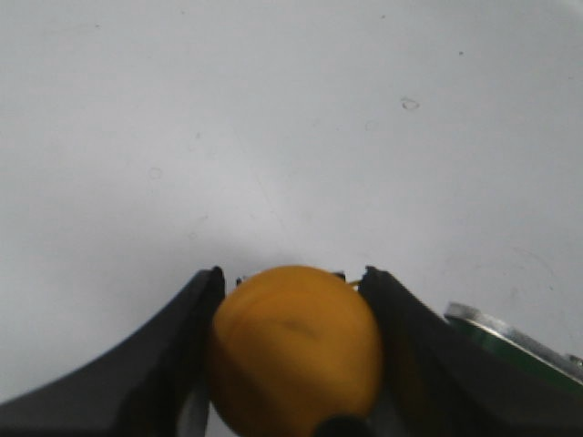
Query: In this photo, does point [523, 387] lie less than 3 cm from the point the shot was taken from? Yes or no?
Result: No
